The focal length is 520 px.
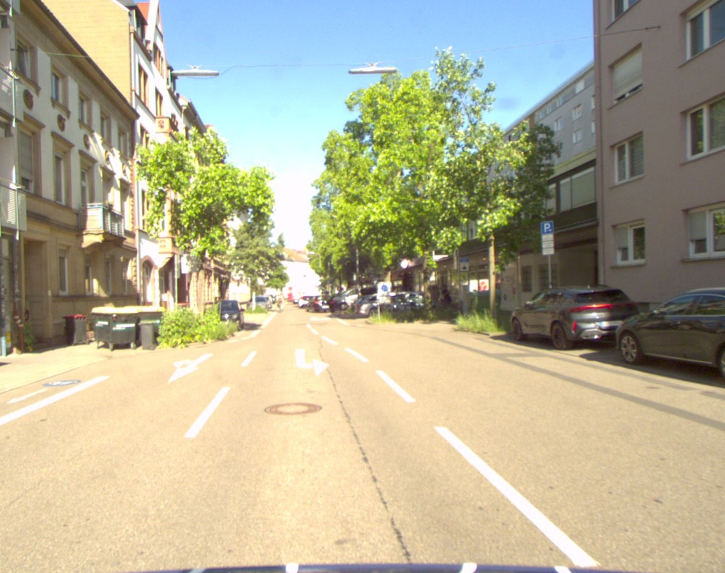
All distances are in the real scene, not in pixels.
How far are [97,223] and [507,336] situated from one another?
50.6ft

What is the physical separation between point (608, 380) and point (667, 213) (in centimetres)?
887

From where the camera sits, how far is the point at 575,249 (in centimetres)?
2787

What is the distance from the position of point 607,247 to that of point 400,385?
13486 millimetres

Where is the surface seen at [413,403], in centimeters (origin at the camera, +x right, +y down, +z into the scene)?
(68, 174, 791)

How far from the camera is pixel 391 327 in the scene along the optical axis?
2471 centimetres

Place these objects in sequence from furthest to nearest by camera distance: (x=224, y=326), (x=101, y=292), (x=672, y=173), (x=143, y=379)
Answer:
(x=101, y=292) > (x=224, y=326) > (x=672, y=173) > (x=143, y=379)

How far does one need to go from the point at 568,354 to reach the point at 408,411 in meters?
7.88

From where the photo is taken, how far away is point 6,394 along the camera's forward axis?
9.15 meters

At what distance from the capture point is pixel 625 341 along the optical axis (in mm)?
11435

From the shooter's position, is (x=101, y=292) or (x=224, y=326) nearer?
(x=224, y=326)

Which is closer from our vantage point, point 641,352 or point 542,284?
point 641,352

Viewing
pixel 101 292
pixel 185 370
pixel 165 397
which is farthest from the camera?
pixel 101 292

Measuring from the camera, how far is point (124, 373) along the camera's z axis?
11.8 metres

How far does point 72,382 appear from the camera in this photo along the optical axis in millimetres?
10551

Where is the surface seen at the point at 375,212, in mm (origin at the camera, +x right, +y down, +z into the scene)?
(384, -3538, 25690)

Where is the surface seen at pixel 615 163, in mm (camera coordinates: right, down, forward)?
(8464, -4189, 19584)

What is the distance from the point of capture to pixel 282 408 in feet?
24.8

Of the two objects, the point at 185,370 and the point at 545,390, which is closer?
the point at 545,390

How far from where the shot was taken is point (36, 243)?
15835 mm

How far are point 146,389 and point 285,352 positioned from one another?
18.5ft

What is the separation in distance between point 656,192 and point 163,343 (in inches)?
631

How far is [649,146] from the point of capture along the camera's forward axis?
57.9 ft
